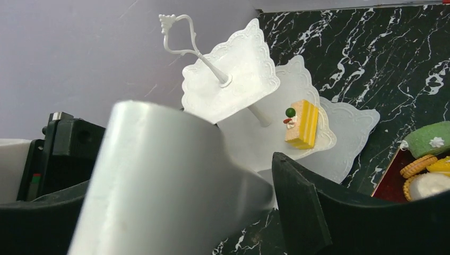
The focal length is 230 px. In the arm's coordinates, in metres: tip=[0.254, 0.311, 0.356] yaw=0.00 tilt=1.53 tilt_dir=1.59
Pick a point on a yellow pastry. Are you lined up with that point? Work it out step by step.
Yellow pastry: at (302, 113)
Going straight down, the gripper lands at: (346, 241)
Offset right in the image: about 0.026 m (as if seen from straight overhead; perspective puts the point's pixel left of the landing spot)
Offset up in the image: about 0.137 m
Image right, in the arm's axes = (cos(yaw), sin(yaw)) = (cos(0.00), sin(0.00)) = (1.000, 0.000)
Image up, in the arm's axes = (-sin(yaw), cos(yaw)) = (0.000, 1.000)
Move = offset right * image right + offset up * image up = 0.026 * (1.000, 0.000) + 0.137 * (0.000, 1.000) = (0.026, 0.137) m
New position = tip + move = (0.254, 0.311) + (0.026, 0.137) = (0.280, 0.448) m
Length of the move = sqrt(0.026^2 + 0.137^2) = 0.139 m
Lined up (within 0.02 m)? 0.139 >= 0.02, so no
